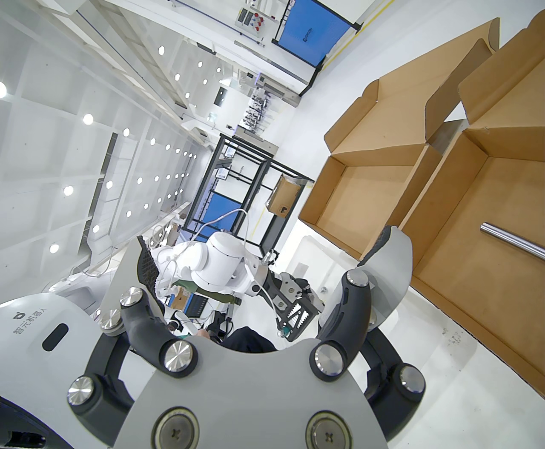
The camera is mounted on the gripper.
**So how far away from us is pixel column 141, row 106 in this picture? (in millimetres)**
It's roughly 4308 mm from the lens.

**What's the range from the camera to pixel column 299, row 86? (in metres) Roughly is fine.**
The depth is 4.05 m.

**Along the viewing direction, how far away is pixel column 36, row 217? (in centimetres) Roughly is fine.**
Depth: 310 cm.

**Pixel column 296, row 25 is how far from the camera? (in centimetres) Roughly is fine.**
It's roughly 312 cm from the lens.

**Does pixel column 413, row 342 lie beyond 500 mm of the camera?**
no

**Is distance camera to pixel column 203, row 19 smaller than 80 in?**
no

